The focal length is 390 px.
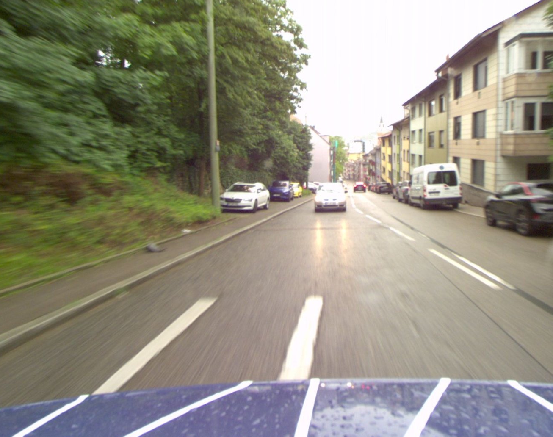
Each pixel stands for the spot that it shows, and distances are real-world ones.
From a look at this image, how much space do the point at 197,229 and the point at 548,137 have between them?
51.1ft

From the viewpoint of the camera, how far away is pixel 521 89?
15.8 m

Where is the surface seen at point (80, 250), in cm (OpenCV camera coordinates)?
(-382, 60, 820)

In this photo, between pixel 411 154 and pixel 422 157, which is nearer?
pixel 422 157

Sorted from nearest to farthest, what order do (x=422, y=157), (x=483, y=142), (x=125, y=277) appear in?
(x=125, y=277)
(x=483, y=142)
(x=422, y=157)

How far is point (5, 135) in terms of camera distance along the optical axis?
859cm

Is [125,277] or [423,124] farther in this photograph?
[423,124]

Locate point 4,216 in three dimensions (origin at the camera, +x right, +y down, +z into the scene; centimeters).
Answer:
(-518, -8, 810)

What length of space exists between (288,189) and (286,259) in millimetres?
21375

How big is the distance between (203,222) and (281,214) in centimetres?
703

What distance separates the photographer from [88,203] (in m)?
9.52

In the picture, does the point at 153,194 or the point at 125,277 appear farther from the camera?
the point at 153,194

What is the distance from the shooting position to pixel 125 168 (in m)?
11.6

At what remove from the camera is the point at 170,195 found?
14568mm

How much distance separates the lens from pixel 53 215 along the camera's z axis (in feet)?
27.5

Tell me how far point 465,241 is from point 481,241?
1.36 ft

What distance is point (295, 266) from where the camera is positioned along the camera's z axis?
7764 millimetres

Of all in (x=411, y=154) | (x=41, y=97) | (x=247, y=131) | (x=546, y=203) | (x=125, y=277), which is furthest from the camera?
(x=411, y=154)

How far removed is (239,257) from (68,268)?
3.31 m

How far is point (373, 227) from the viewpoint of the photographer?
44.8ft

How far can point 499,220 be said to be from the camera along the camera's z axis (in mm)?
11461

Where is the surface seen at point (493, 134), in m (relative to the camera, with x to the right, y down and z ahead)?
(11.05, -4.22, 18.11)

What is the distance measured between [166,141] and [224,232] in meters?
4.01
